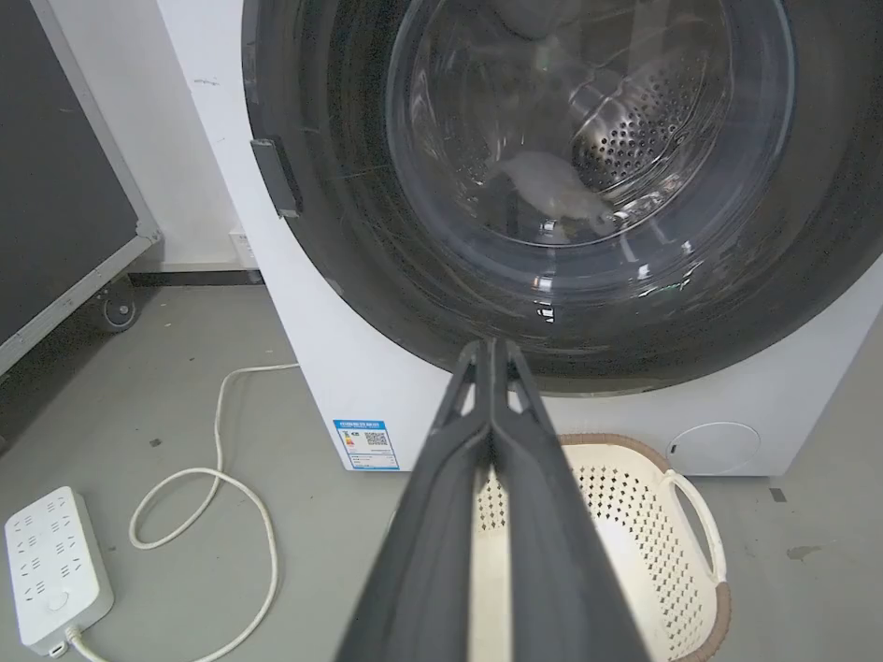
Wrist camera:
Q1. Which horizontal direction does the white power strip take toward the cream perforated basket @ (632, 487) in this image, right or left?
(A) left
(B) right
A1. (B)

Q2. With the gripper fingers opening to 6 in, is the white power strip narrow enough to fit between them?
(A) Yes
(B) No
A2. (A)

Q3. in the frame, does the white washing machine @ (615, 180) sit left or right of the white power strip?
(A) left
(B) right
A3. (B)

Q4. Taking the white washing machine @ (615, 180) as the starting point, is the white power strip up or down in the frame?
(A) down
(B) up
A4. (A)

